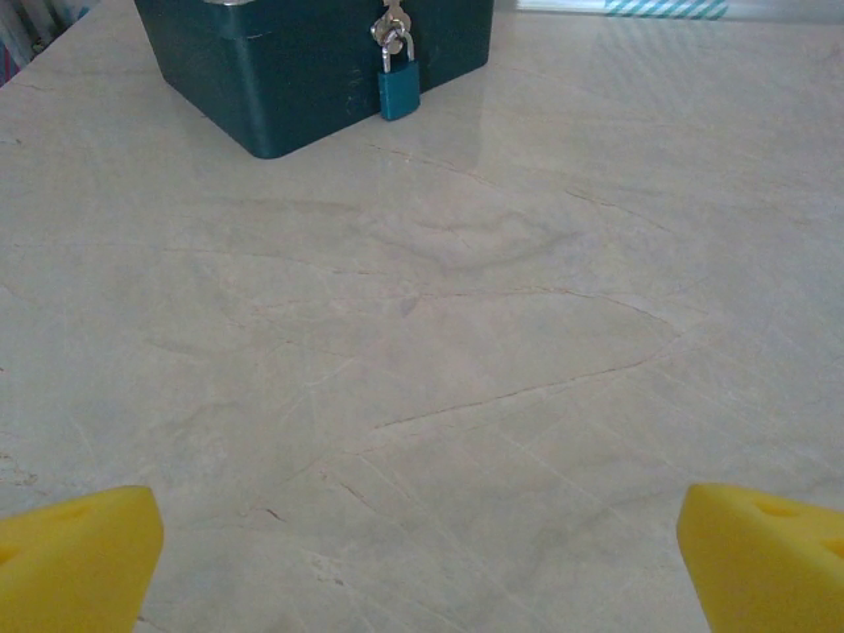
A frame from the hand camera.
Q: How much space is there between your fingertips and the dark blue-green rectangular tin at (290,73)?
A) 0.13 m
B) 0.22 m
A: B
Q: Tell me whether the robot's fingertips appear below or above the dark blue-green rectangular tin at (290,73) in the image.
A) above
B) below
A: B
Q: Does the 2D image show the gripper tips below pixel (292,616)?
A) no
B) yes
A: A
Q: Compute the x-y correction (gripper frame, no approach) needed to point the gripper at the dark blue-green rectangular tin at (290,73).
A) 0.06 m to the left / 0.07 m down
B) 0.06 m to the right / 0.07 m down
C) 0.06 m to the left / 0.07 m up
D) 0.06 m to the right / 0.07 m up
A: C
